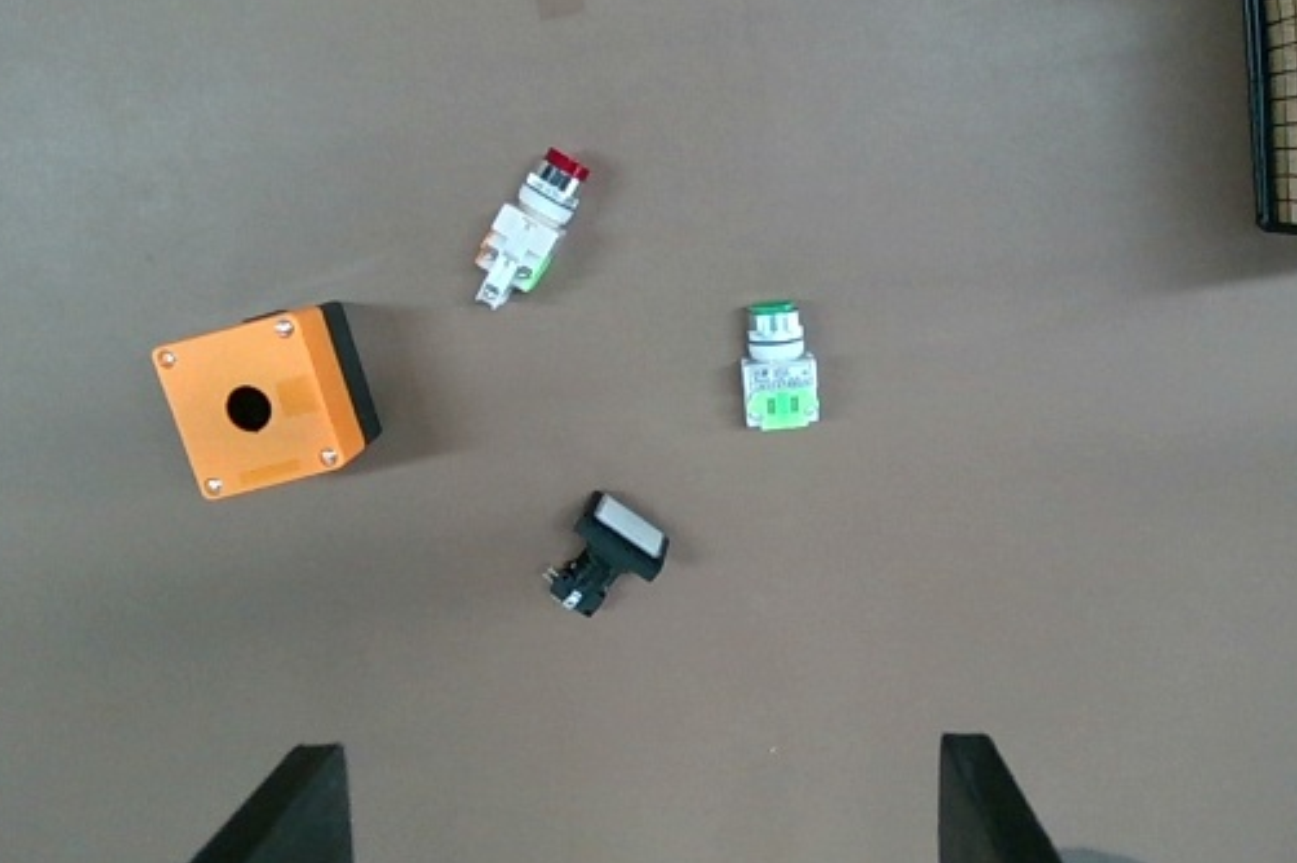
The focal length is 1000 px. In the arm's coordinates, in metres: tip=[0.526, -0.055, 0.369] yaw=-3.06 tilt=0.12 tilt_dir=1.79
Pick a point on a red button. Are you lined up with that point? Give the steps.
Red button: at (528, 226)
Spot straight below the gripper: (682, 357)
Error right in the picture ~ -0.073 m
Error up in the picture ~ 0.072 m
Picture right, in the arm's axes = (cos(yaw), sin(yaw)) = (cos(-3.06), sin(-3.06)) = (-0.997, -0.082)
Picture up, in the arm's axes = (-sin(yaw), cos(yaw)) = (0.082, -0.997)
Move = error right * picture right + error up * picture up = -0.073 * (-0.997, -0.082) + 0.072 * (0.082, -0.997) = (0.079, -0.066) m
Goal = tip + move = (0.526, -0.055) + (0.079, -0.066) = (0.605, -0.121) m
Distance to move = sqrt(0.079**2 + (-0.066)**2) = 0.103 m
Lined up (within 0.02 m)? 0.103 >= 0.02, so no
